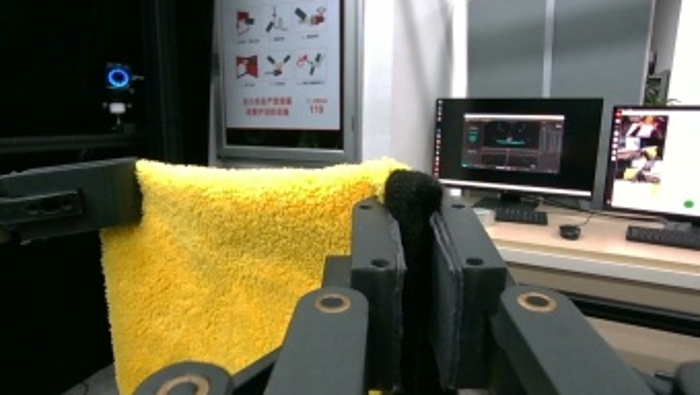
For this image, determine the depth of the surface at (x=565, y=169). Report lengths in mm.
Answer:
About 1608 mm.
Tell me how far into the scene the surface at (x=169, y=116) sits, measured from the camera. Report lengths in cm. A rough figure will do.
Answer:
About 151 cm.
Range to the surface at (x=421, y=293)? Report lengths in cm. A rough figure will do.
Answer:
About 9 cm.
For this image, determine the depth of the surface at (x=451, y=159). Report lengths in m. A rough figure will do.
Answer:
About 1.83 m.
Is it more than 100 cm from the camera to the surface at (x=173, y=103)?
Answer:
Yes.
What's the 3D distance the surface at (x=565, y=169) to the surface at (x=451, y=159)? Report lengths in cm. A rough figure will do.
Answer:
About 44 cm.
